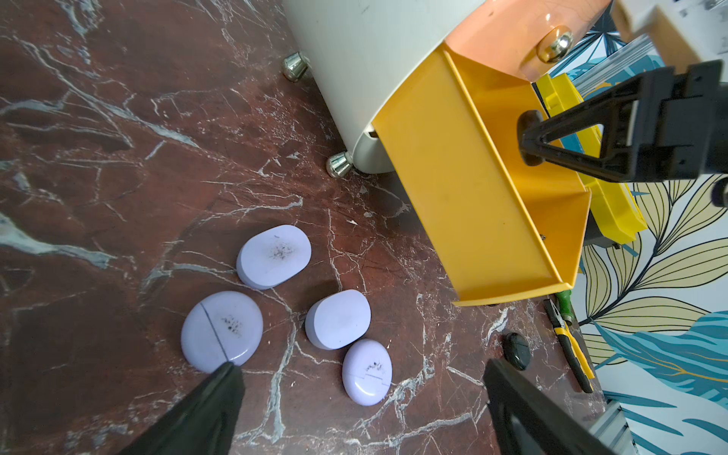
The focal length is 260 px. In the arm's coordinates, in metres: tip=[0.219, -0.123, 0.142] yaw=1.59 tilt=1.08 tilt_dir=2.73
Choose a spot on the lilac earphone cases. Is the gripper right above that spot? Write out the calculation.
Lilac earphone cases: pixel (338, 319)
Where the gripper would land: (253, 366)
Offset right in the image ≈ 0.055 m
Offset up in the image ≈ 0.033 m
Image right, in the arm's axes = (cos(yaw), sin(yaw)) = (cos(1.59), sin(1.59)) = (-0.019, 1.000)
Image up, in the arm's axes = (-sin(yaw), cos(yaw)) = (-1.000, -0.019)
Move = offset right × image right + offset up × image up = 0.055 × (-0.019, 1.000) + 0.033 × (-1.000, -0.019) = (-0.034, 0.054) m
Goal = tip + move = (0.219, -0.123) + (-0.034, 0.054) = (0.185, -0.069) m
Length of the move = √((-0.034)² + 0.054²) = 0.064 m
Lined up (within 0.02 m)? 0.064 ≥ 0.02, so no
